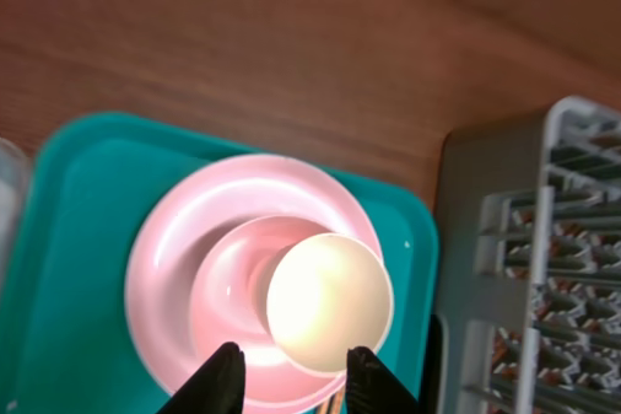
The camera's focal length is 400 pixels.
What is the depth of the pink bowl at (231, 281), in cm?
25.7
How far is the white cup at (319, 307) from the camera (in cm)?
29.0
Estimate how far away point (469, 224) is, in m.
0.32
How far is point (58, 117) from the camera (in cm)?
26.7
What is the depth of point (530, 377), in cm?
25.3
